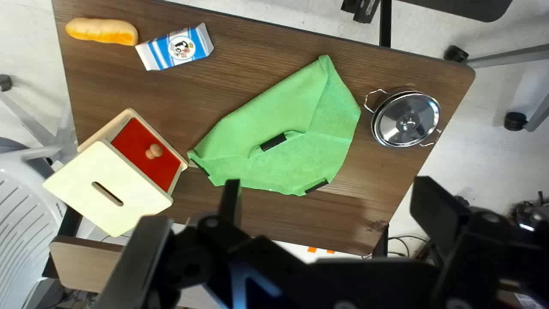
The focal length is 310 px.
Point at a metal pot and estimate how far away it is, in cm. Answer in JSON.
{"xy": [406, 113], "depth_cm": 48.4}
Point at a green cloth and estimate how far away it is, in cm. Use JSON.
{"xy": [307, 110], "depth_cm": 52.0}
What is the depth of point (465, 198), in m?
1.433
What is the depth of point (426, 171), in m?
1.355
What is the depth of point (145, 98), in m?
0.527
